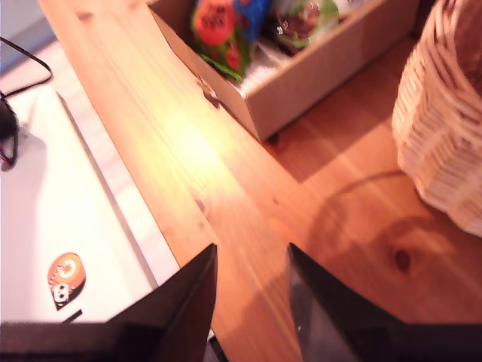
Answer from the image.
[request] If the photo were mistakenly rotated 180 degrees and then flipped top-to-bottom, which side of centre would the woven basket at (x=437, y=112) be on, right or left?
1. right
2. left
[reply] 2
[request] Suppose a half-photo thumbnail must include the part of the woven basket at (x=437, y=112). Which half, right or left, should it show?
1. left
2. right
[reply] 2
